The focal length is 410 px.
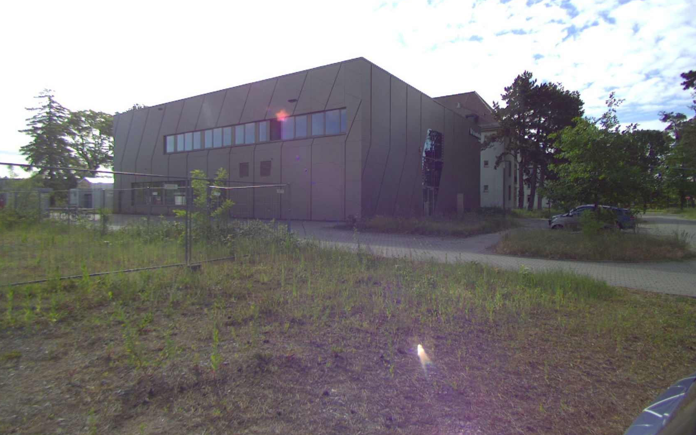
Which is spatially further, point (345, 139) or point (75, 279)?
point (345, 139)

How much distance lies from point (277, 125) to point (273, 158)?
5.79 m

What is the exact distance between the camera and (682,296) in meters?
7.24

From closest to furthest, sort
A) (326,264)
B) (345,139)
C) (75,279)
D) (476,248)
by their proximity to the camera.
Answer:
(75,279)
(326,264)
(476,248)
(345,139)

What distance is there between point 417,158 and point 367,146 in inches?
313

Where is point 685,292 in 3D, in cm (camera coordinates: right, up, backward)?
(578, -123, -738)

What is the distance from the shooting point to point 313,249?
10537mm

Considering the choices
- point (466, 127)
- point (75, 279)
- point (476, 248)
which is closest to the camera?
point (75, 279)

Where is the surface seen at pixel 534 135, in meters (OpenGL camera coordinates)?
(26.60, 11.34, -59.99)

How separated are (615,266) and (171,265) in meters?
10.4

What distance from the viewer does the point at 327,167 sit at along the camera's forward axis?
26.7 meters

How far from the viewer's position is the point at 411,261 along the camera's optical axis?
9489 mm

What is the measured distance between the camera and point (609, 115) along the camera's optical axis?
1697 centimetres

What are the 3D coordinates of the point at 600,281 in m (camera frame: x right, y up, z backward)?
(4.48, -1.09, -7.58)

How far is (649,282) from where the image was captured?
8.17 meters

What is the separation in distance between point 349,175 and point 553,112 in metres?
36.2

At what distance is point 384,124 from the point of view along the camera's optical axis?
27.6m

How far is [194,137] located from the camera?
37.3 meters

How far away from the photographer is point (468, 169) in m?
44.0

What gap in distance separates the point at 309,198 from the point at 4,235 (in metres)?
16.3

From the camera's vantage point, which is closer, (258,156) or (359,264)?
(359,264)

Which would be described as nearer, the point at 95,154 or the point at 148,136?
the point at 148,136

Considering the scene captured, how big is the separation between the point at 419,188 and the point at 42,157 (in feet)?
236
